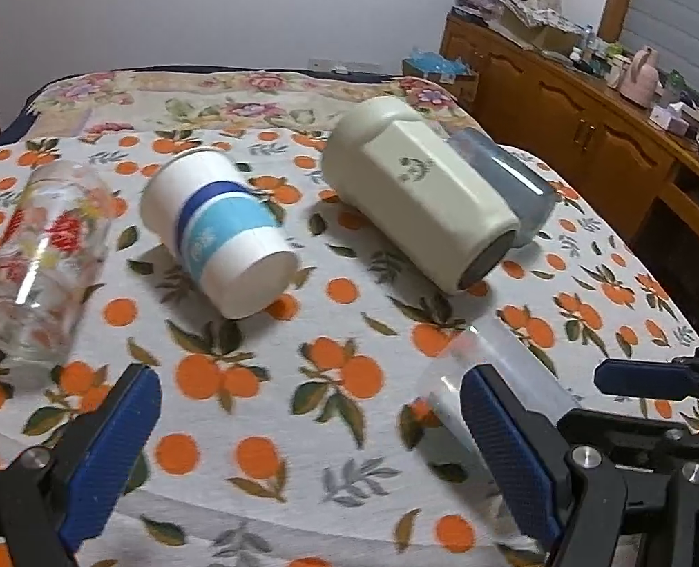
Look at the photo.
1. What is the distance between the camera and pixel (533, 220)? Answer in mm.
319 mm
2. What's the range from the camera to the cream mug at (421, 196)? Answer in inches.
10.0 in
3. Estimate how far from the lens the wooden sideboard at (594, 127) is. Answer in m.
1.318 m
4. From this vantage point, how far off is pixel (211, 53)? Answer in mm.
1817 mm
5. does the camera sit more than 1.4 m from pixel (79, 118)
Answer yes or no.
no
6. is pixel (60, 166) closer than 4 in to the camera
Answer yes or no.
no
